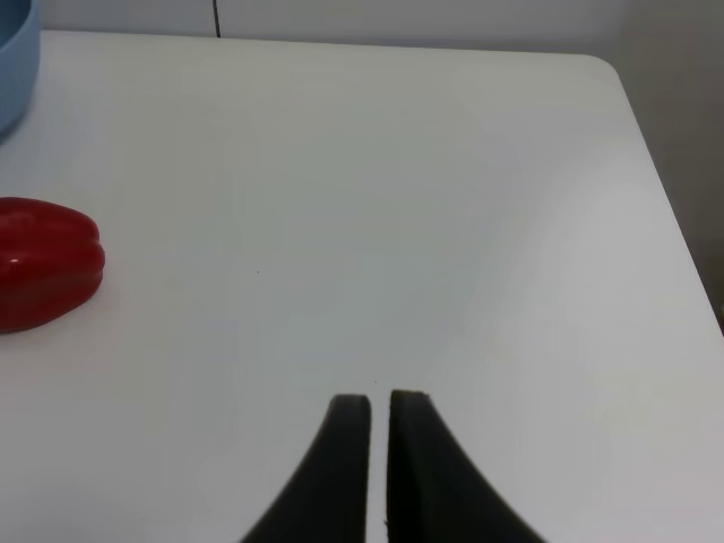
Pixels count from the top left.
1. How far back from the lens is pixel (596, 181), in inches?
20.3 inches.
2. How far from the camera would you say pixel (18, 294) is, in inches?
15.0 inches.
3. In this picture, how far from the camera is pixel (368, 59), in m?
0.626 metres.
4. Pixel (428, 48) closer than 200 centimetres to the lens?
Yes.
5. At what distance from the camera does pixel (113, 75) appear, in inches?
23.9 inches.
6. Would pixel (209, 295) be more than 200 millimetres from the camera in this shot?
Yes.
